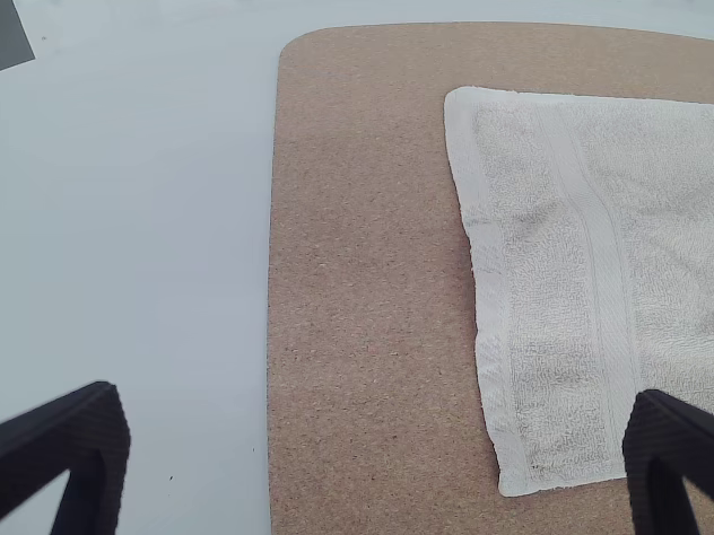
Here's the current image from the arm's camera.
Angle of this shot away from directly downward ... 32 degrees
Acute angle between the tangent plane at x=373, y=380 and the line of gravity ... 90 degrees
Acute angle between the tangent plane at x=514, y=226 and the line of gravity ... 90 degrees
